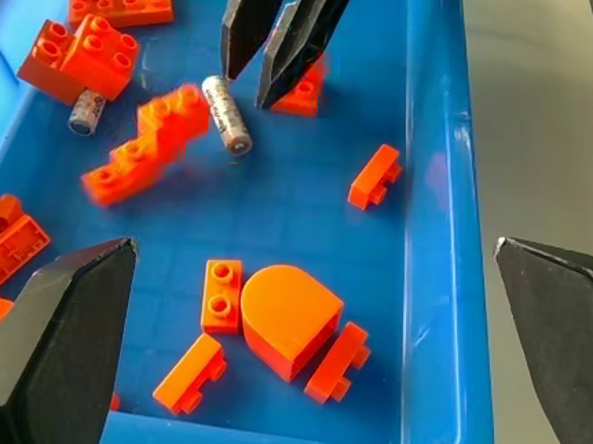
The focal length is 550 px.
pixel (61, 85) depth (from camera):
26.0 cm.
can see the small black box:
0.
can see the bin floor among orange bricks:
1.
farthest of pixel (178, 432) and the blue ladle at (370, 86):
Not in view.
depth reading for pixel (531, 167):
27.2 cm.
